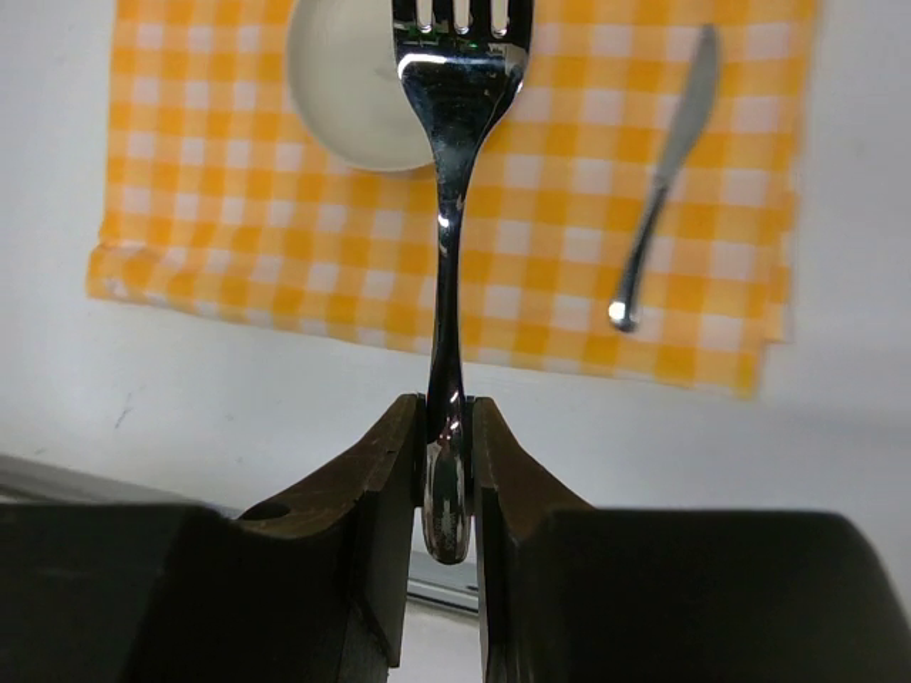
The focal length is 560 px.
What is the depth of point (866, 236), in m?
0.364
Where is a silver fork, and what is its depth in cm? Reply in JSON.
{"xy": [460, 71], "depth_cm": 11.4}
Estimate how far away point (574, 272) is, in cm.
41.1
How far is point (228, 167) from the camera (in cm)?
49.7
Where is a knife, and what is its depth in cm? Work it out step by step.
Location: (698, 103)
Endpoints: (619, 330), (718, 35)
Size in the image = sqrt((718 - 619)**2 + (330 - 35)**2) = 311 px
Real size ~ 21.5 cm
Distance from the camera = focal length * real size / size in the image = 560 * 21.5 / 311 = 38.7 cm
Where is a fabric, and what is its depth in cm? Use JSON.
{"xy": [235, 224], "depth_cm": 49.2}
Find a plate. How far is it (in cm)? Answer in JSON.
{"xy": [349, 100], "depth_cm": 45.9}
